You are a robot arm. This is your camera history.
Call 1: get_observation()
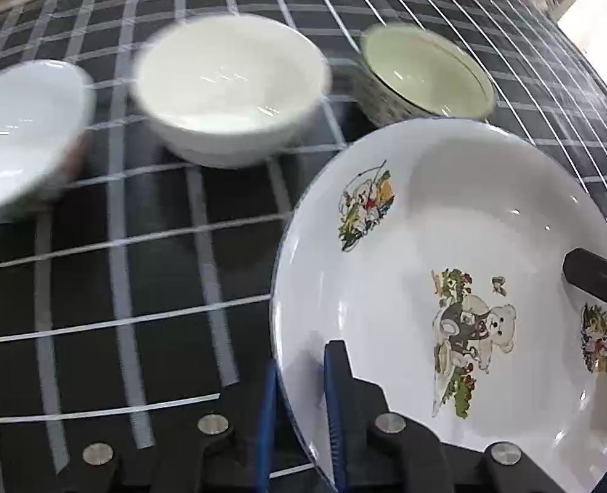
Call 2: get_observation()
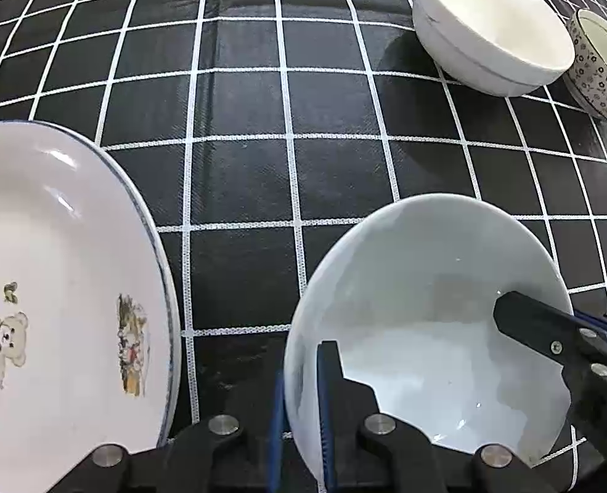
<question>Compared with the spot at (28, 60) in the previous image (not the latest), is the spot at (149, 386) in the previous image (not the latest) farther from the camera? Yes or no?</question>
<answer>no</answer>
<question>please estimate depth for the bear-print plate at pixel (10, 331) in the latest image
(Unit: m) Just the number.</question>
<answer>0.118</answer>
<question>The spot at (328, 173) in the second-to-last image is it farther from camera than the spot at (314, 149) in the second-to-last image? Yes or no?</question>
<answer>no</answer>
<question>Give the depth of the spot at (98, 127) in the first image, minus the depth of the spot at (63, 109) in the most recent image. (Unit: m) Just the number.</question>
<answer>0.055</answer>
